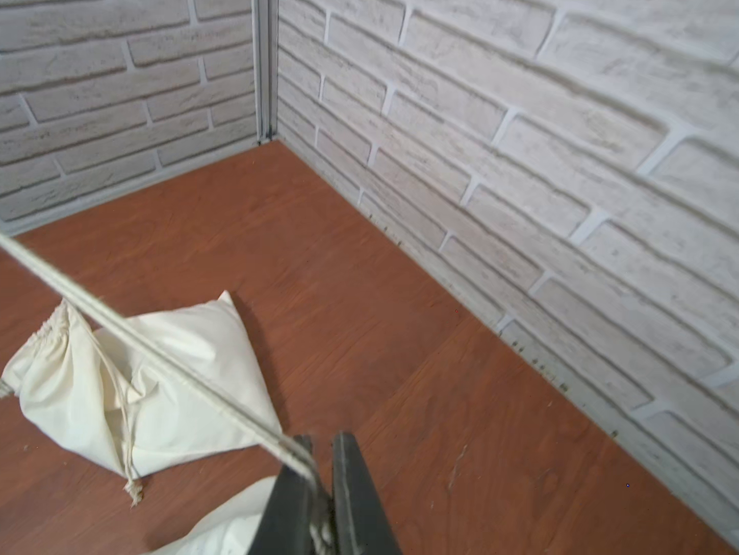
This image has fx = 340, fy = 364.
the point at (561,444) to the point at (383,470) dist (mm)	227
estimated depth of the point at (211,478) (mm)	346
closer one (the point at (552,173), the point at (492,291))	point at (552,173)
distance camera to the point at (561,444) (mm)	460
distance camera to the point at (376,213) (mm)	647
